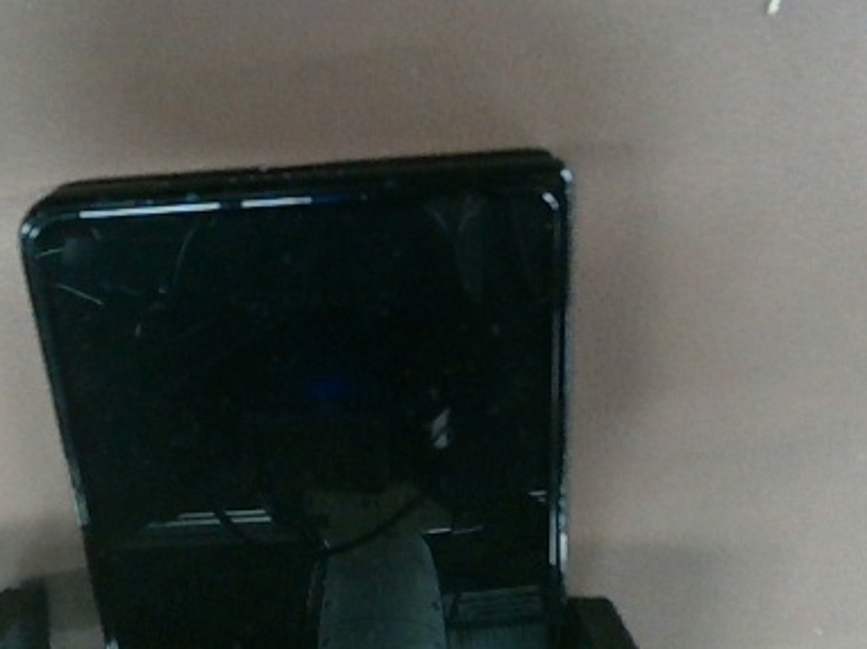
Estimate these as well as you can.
Tell the distance of the fingers tips to the phone located at (312, 498). No need to be exact. Answer: 0.05m.
